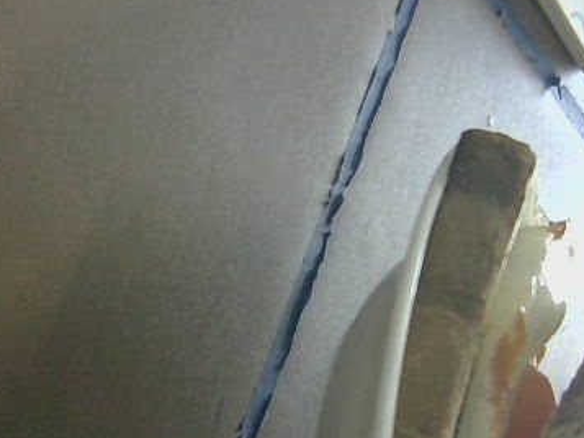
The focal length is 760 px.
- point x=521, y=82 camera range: 338 millimeters
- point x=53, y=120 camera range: 175 millimeters
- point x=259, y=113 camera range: 222 millimeters
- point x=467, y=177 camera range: 157 millimeters
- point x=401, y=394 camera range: 145 millimeters
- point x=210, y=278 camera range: 220 millimeters
